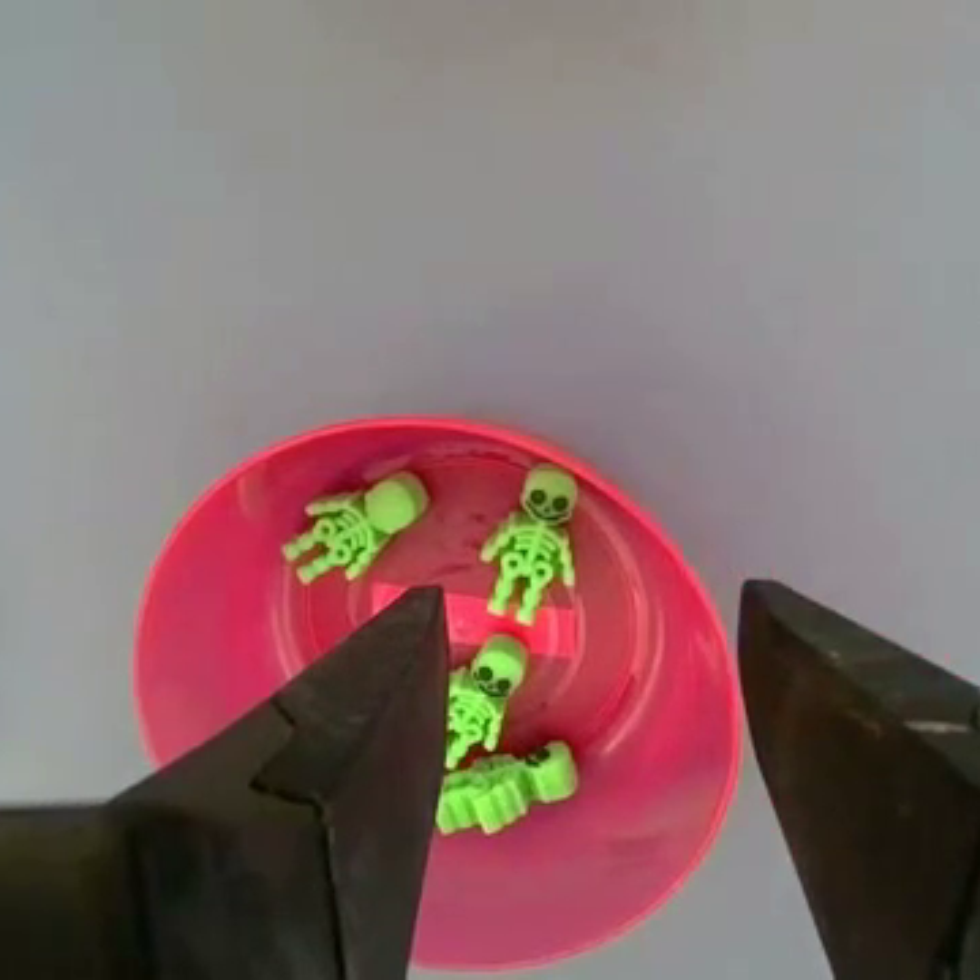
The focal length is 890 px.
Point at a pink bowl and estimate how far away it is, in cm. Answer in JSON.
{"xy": [224, 583], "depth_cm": 19.1}
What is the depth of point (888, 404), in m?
0.182
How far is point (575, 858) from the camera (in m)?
0.193
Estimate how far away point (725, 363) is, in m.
0.185
